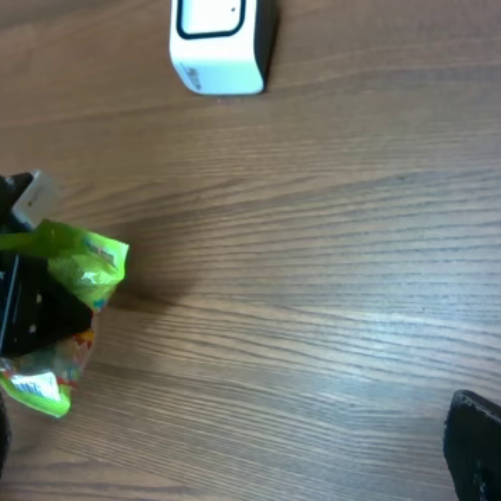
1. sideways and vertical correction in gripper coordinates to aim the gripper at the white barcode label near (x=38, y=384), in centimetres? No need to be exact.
13 left; 14 down
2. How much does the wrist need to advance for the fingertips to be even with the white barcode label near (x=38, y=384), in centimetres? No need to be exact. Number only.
17
